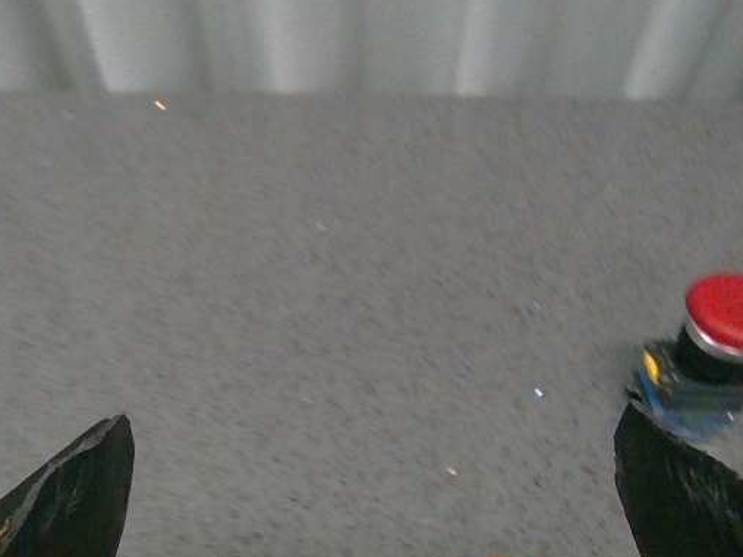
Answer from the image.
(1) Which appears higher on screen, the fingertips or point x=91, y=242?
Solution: point x=91, y=242
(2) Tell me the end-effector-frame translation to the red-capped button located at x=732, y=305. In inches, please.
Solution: right: 5.9, down: 1.7, forward: 4.4
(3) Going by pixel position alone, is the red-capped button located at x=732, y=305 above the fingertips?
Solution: yes
